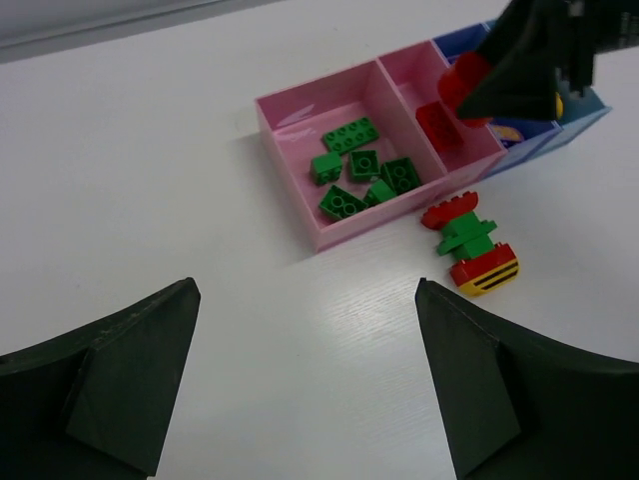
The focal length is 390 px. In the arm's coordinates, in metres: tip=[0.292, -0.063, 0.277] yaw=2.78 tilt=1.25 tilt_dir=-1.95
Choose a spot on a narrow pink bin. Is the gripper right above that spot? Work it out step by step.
Narrow pink bin: at (384, 89)
Going straight down, the gripper lands at: (301, 355)
Gap right in the image ≈ 0.091 m
Gap up in the image ≈ 0.286 m
Image right, in the arm's axes = (cos(yaw), sin(yaw)) = (cos(2.78), sin(2.78)) = (-0.935, 0.354)
Image up, in the arm's axes = (-sin(yaw), cos(yaw)) = (-0.354, -0.935)
Move = gap right * image right + gap up * image up = 0.091 * (-0.935, 0.354) + 0.286 * (-0.354, -0.935) = (-0.186, -0.235) m
Target = tip + move = (0.292, -0.063) + (-0.186, -0.235) = (0.106, -0.298) m
Distance to move = sqrt((-0.186)^2 + (-0.235)^2) = 0.300 m
Lined up (within 0.02 m)? 0.300 >= 0.02, so no
